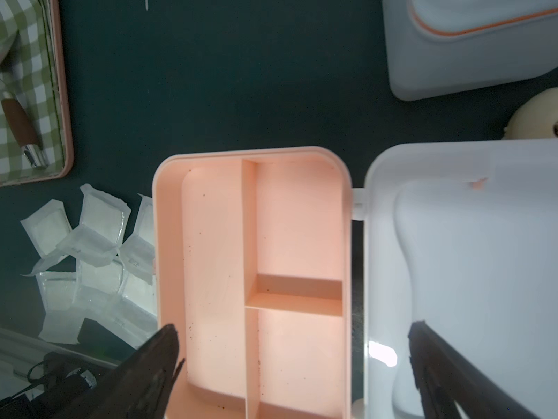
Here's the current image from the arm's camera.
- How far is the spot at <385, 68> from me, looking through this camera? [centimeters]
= 26.2
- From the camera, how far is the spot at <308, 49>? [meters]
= 0.287
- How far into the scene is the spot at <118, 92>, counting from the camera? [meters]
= 0.379
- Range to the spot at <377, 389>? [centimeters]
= 18.0
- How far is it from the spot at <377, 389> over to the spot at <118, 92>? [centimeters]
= 49.0
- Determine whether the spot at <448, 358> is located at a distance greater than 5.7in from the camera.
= no
